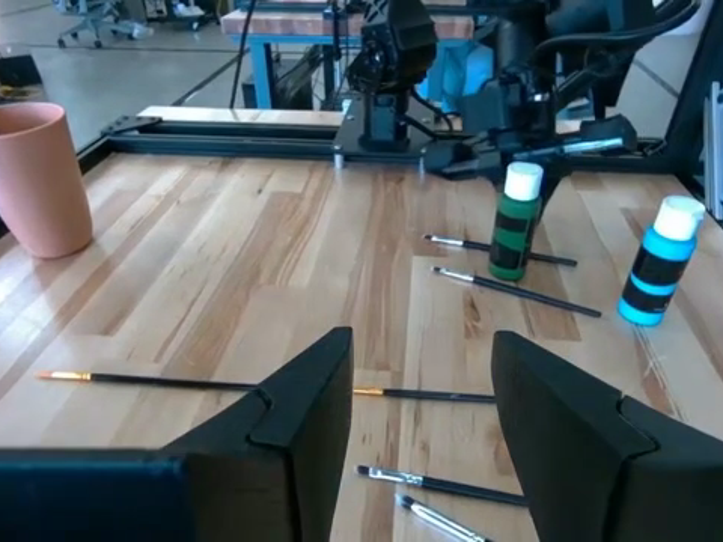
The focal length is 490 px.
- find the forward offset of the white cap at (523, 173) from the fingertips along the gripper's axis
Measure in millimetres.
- About 282 millimetres.
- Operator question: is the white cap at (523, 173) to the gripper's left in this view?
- No
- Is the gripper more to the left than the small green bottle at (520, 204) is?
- Yes
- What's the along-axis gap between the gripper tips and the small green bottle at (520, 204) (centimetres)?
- Roughly 28.3 centimetres ahead of the tips.
